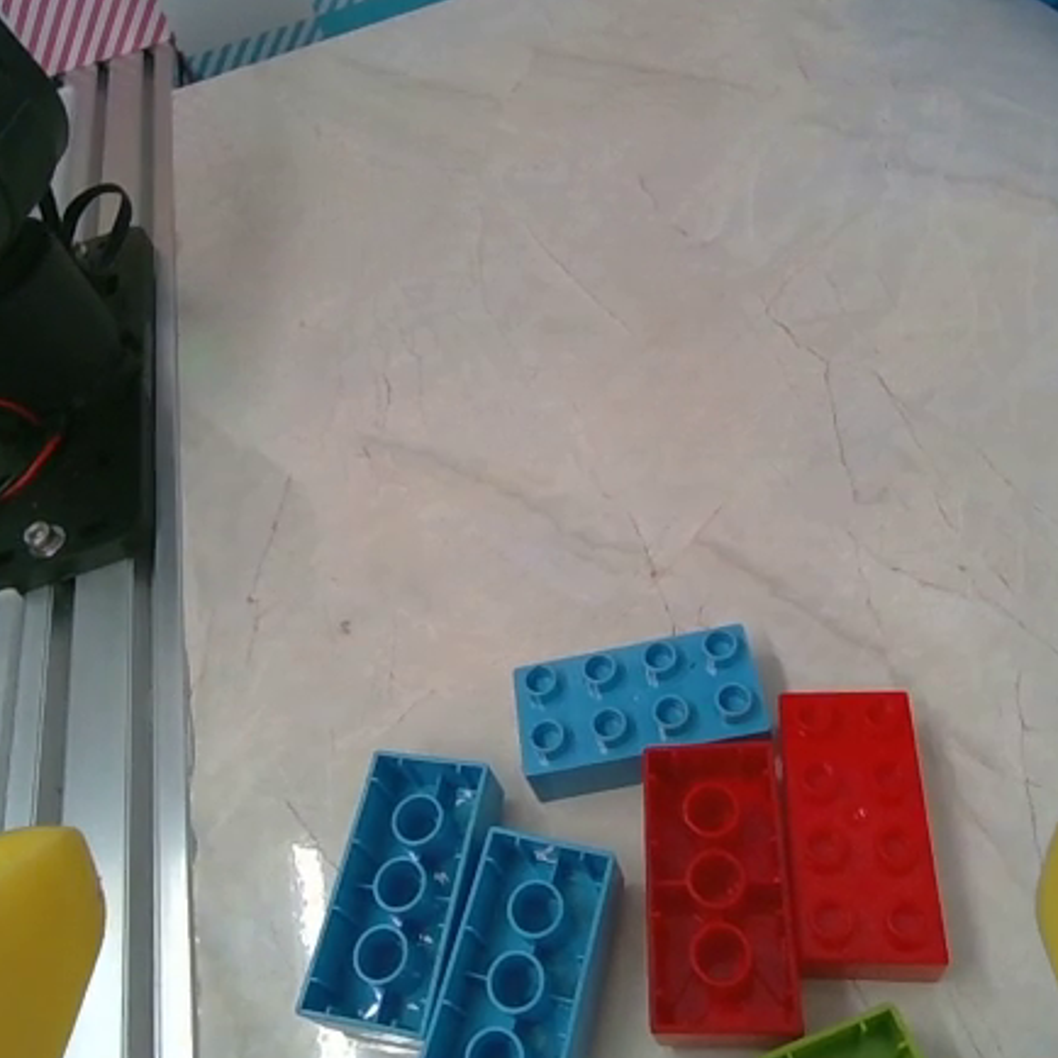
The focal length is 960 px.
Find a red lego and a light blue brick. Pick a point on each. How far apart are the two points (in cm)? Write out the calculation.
Red lego: pixel (717, 912), depth ≈ 21.2 cm
Light blue brick: pixel (510, 1032), depth ≈ 20.4 cm
Gap across the image ≈ 5.1 cm
Depth gap = 21.2 − 20.4 = 0.8 cm
Total distance = √(gap across the image² + depth gap²) = √(5.1² + 0.8²) = 5.2 cm
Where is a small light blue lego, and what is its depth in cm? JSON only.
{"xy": [425, 813], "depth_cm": 24.3}
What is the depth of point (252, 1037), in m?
0.234
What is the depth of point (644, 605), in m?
0.287
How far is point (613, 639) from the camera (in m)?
0.282
